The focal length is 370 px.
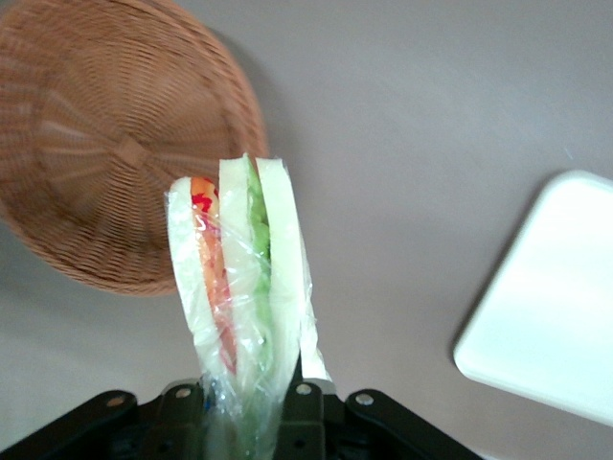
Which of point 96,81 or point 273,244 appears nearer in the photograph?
point 273,244

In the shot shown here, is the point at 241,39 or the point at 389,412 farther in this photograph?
the point at 241,39

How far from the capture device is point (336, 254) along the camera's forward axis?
431mm

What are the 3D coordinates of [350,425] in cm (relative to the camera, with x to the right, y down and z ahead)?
(1.1, 5.2, 10.0)

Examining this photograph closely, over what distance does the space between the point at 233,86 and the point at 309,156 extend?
4.32 inches

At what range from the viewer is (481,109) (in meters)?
0.372

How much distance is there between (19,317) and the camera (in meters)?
0.485

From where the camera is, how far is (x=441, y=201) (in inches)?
15.90

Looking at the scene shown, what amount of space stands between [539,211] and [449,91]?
16.2 centimetres

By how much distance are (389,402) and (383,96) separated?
33.3cm

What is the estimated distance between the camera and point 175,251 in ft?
0.425

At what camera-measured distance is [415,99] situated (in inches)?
14.67

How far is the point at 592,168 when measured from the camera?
0.383 m

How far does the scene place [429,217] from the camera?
410mm

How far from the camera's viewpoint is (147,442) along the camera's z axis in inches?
3.34

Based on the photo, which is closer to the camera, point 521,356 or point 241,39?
point 241,39

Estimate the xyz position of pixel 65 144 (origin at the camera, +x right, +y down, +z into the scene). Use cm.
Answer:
(-25.8, -9.6, 39.1)

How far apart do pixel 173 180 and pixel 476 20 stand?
33.8cm

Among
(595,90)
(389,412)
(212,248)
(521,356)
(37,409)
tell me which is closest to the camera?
(389,412)

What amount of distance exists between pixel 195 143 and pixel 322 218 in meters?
0.156

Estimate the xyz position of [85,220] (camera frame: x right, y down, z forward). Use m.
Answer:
(-0.254, -0.016, 0.419)

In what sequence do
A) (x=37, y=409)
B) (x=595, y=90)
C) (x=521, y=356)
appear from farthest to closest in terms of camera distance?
1. (x=37, y=409)
2. (x=521, y=356)
3. (x=595, y=90)

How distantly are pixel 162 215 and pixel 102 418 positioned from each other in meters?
0.337
